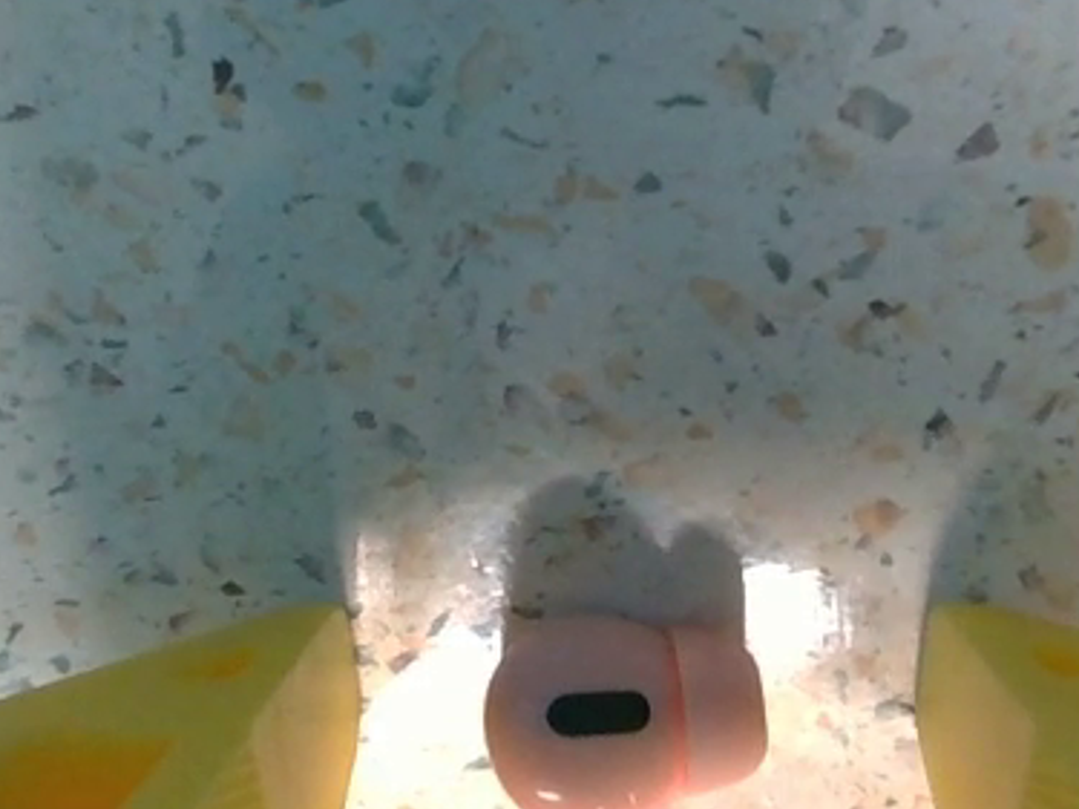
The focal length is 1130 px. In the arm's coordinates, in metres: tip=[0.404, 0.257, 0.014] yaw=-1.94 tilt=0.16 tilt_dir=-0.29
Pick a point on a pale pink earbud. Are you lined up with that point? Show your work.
Pale pink earbud: pixel (622, 718)
Spot straight below the gripper: (636, 663)
Offset right in the image ≈ -0.001 m
Offset up in the image ≈ 0.004 m
Image right, in the arm's axes = (cos(yaw), sin(yaw)) = (cos(-1.94), sin(-1.94)) = (-0.361, -0.933)
Image up, in the arm's axes = (-sin(yaw), cos(yaw)) = (0.933, -0.361)
Move = offset right * image right + offset up * image up = -0.001 * (-0.361, -0.933) + 0.004 * (0.933, -0.361) = (0.004, -0.001) m
Target = tip + move = (0.404, 0.257) + (0.004, -0.001) = (0.408, 0.256) m
Length of the move = sqrt(0.004^2 + (-0.001)^2) = 0.004 m
Lined up (within 0.02 m)? 0.004 < 0.02, so yes
